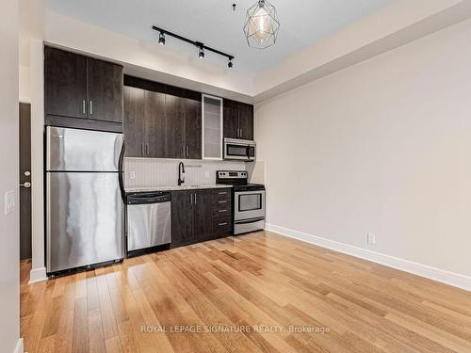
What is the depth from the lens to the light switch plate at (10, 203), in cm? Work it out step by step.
Edge pixels: (9, 190), (9, 212)
Real span parallel to the image plane ≈ 12.7 cm
Span in the image = 212 − 190 = 22 px
Focal length ≈ 230 px
Depth = focal length × real span / span in the image = 230 × 12.7 / 22 = 132.8 cm
